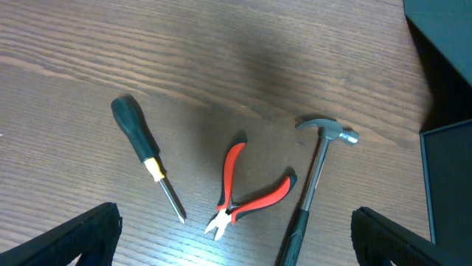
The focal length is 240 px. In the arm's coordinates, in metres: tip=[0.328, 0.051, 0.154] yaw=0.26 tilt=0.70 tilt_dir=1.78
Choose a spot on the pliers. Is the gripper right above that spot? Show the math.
Pliers: at (228, 214)
Where the gripper would land: (228, 202)
Gap right in the image ≈ 0.001 m
Gap up in the image ≈ -0.013 m
Image right, in the arm's axes = (cos(yaw), sin(yaw)) = (cos(0.26), sin(0.26)) = (0.966, 0.257)
Image up, in the arm's axes = (-sin(yaw), cos(yaw)) = (-0.257, 0.966)
Move = gap right · image right + gap up · image up = 0.001 · (0.966, 0.257) + (-0.013) · (-0.257, 0.966) = (0.004, -0.012) m
New position = tip + move = (0.328, 0.051) + (0.004, -0.012) = (0.332, 0.039) m
Length of the move = √(0.004² + (-0.012)²) = 0.013 m
Lined up (within 0.02 m)? 0.013 < 0.02, so yes
